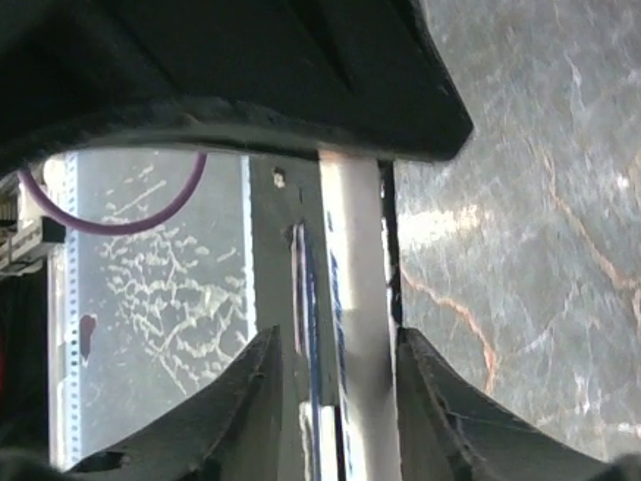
- please estimate depth for point column 317, row 342
Use inches. Leave out the unit.
= 13.3
- Need depth of point column 517, row 156 from the camera. Use inches. Leave out the unit.
= 9.6
- From the camera, how far is point column 6, row 37? Use inches. Leave out the unit.
= 2.9
- From where this photo was taken, how far away is point column 280, row 254? Use inches. Leave out the unit.
= 14.4
- How far into the scene is point column 418, row 228, counting from the camera? Use inches. Leave out the unit.
= 11.2
- So how far away from us is point column 486, row 53 in this picture? Use inches. Leave out the unit.
= 10.1
- How far away from the viewer does point column 439, row 222 sit? Use inches. Leave out the unit.
= 10.8
- Please estimate how far point column 6, row 37 lies from point column 317, row 342. Use inches. Leave out the unit.
= 10.9
